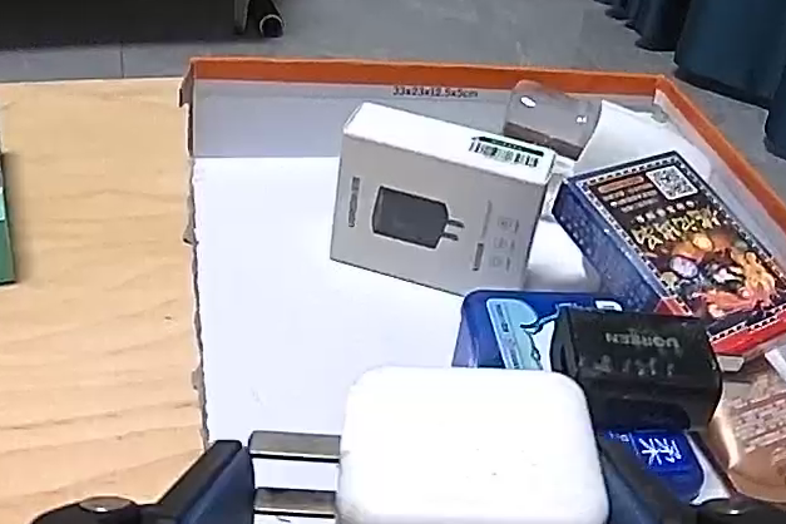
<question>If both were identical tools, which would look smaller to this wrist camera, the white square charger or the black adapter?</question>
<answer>the black adapter</answer>
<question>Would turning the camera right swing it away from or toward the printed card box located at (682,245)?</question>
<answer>toward</answer>
